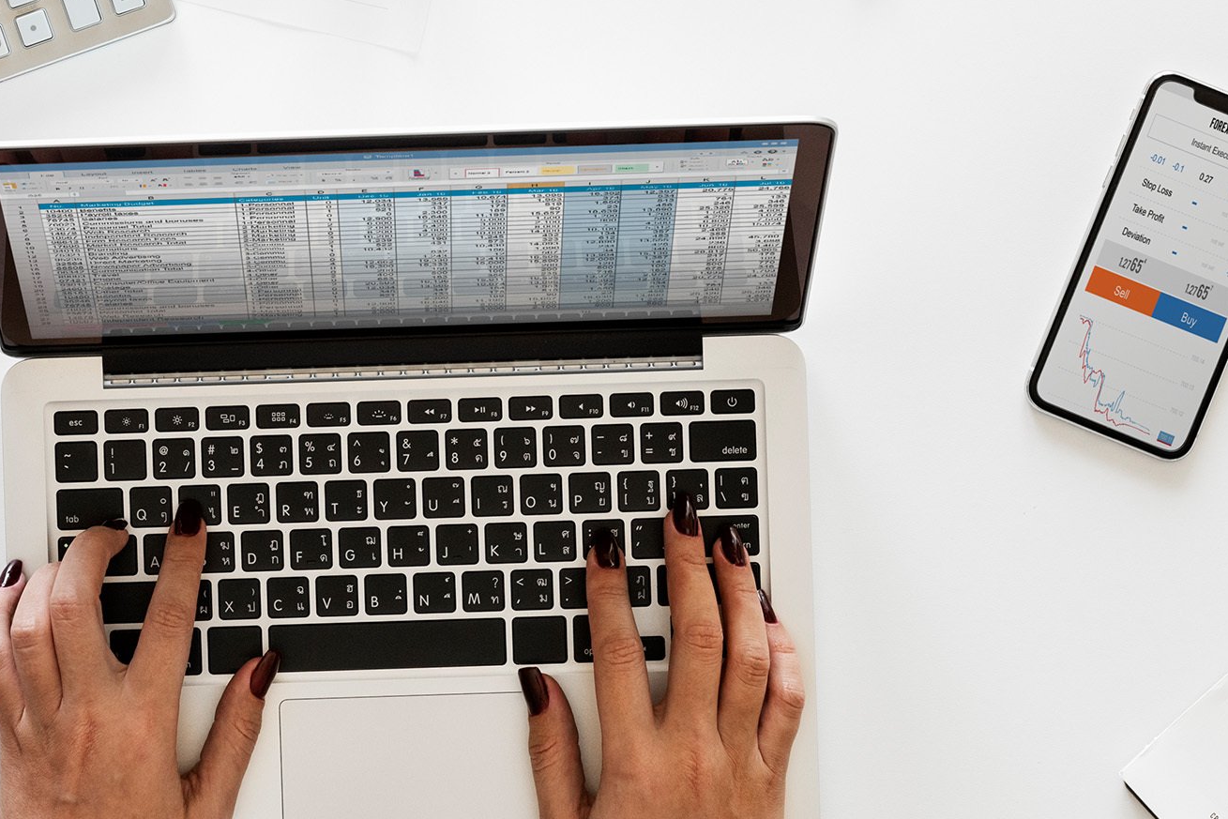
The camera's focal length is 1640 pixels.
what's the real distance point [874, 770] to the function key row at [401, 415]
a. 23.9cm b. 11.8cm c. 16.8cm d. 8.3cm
a
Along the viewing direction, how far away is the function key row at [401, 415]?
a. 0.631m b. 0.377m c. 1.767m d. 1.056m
a
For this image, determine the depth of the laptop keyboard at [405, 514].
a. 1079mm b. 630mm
b
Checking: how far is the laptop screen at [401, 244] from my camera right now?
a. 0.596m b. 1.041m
a
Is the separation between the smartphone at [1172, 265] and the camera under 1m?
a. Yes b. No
a
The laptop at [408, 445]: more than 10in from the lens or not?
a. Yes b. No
a
